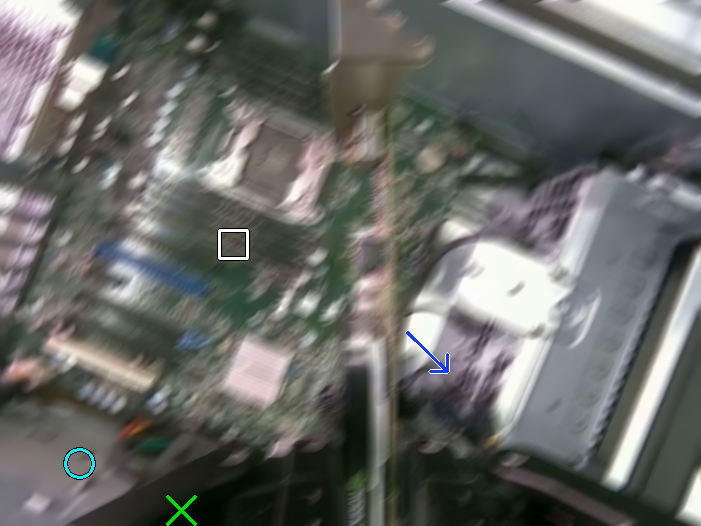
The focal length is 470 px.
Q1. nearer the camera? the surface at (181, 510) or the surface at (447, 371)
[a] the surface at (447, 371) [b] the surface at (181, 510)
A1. b

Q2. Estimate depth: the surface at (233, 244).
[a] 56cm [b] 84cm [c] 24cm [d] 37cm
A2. d

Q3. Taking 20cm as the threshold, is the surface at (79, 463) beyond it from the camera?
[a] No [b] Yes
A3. b

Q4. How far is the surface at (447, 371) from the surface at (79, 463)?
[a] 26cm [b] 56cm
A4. a

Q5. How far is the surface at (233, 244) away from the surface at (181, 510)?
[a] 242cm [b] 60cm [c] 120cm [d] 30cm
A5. d

